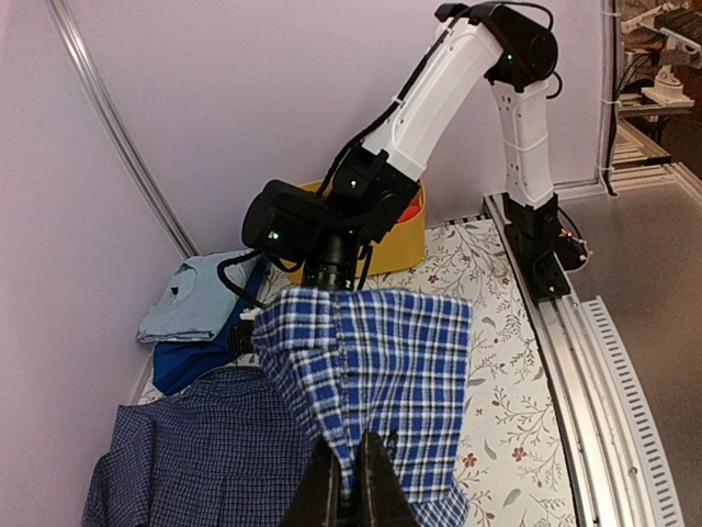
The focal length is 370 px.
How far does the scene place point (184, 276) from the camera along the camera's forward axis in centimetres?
76.4

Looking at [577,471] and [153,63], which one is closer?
[577,471]

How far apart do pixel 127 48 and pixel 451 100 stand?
25.90 inches

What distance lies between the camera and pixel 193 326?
0.621 meters

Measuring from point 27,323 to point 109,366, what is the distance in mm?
191

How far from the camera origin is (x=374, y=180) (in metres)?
0.361

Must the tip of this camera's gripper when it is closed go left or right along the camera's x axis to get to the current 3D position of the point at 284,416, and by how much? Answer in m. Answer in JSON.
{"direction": "left", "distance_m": 0.094}

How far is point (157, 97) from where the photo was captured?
66.3cm

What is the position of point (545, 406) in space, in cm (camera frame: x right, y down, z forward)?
(26.1, 19.5, 42.1)

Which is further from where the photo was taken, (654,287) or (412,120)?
(654,287)

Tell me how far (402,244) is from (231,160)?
0.411 m

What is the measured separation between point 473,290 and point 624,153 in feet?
2.086

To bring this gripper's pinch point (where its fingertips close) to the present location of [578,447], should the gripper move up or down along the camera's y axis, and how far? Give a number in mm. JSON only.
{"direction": "down", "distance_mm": 187}

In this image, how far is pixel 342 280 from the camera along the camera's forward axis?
0.380 meters

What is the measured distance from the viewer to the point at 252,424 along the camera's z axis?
1.687 ft

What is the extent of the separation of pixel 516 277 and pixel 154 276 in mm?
752

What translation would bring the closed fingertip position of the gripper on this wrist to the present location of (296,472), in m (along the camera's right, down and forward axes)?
(-0.069, 0.237, 0.352)

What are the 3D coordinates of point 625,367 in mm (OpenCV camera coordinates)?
(393, 153, 413)

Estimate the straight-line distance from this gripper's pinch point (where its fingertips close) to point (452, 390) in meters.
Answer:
0.035

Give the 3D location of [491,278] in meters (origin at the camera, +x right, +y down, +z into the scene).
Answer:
(0.249, 0.034, 0.613)

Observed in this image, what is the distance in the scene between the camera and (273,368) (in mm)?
101

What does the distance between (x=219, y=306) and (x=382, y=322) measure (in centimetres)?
59.6

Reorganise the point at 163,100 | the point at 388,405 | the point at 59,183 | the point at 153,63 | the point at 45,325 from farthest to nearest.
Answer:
the point at 163,100
the point at 153,63
the point at 59,183
the point at 45,325
the point at 388,405

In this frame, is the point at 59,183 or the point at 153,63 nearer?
the point at 59,183

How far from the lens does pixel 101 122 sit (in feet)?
2.152

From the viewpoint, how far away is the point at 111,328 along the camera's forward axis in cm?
61.6

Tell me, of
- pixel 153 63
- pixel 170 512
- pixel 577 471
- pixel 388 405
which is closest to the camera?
pixel 388 405
